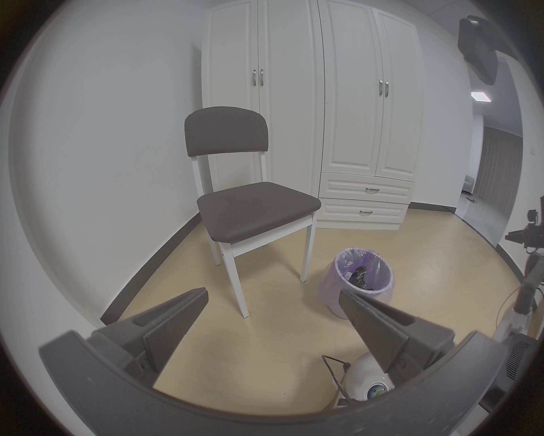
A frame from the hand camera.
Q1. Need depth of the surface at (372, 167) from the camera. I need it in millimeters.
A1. 858 millimeters

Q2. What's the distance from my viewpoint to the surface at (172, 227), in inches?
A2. 36.3 inches

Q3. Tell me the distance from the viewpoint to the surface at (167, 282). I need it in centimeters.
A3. 67.6 centimeters

